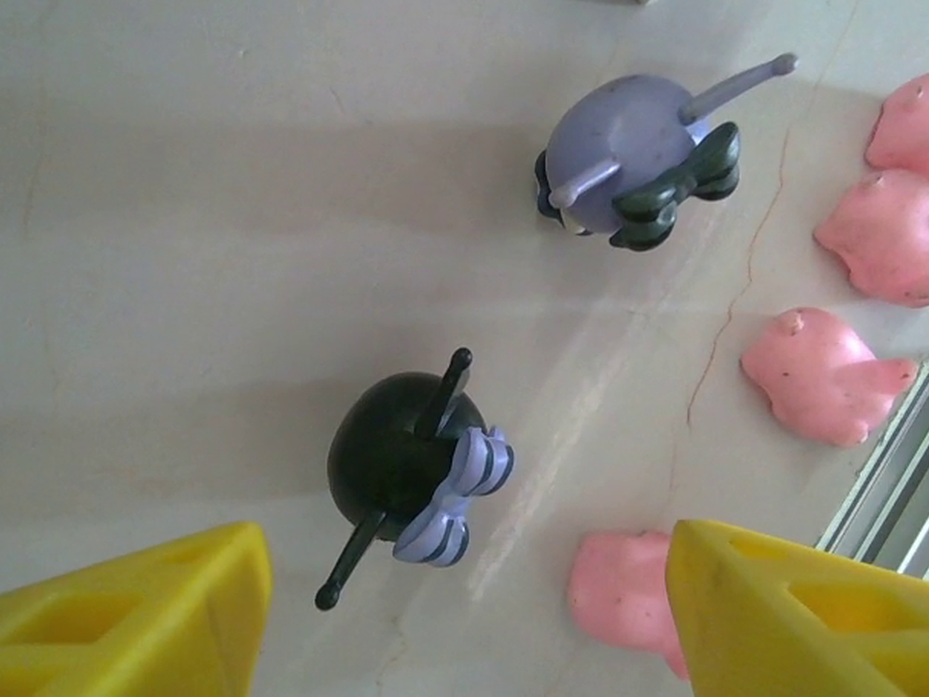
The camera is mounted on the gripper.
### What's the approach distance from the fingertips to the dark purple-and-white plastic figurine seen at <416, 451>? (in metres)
0.028m more.

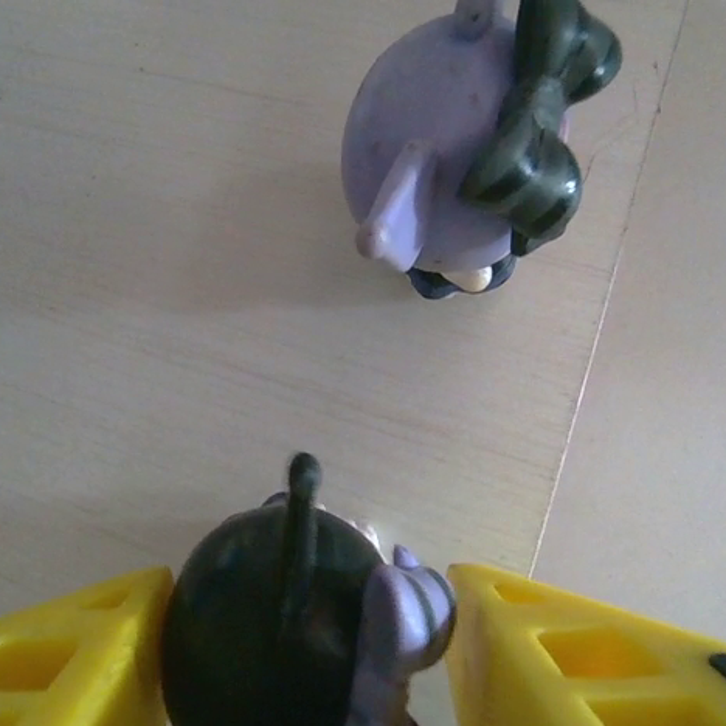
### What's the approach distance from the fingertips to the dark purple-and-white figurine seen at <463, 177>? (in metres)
0.010m more.

